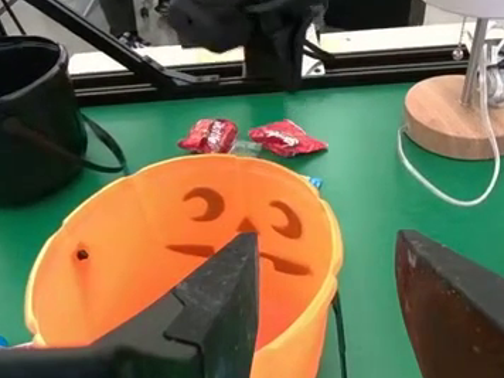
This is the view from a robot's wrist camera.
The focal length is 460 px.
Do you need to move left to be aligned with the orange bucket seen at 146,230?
Yep
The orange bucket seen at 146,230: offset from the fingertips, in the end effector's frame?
11.2 cm left, 10.1 cm down, 21.3 cm forward
